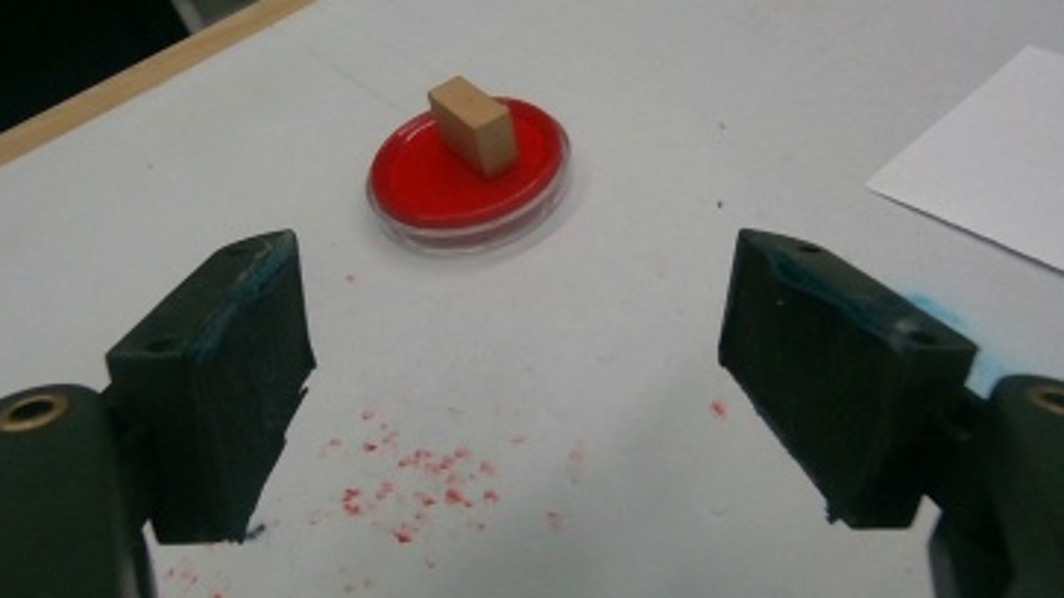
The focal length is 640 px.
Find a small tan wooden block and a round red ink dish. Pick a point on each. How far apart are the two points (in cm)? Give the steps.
Small tan wooden block: at (473, 115), depth ≈ 22.3 cm
Round red ink dish: at (446, 209), depth ≈ 22.9 cm
Gap in the image plane ≈ 3.3 cm
Depth gap = 22.9 − 22.3 = 0.6 cm
Total distance = √(gap in the image plane² + depth gap²) = √(3.3² + 0.6²) = 3.4 cm
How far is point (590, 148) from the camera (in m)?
0.258
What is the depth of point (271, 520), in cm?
18.1
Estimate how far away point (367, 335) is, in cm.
21.9
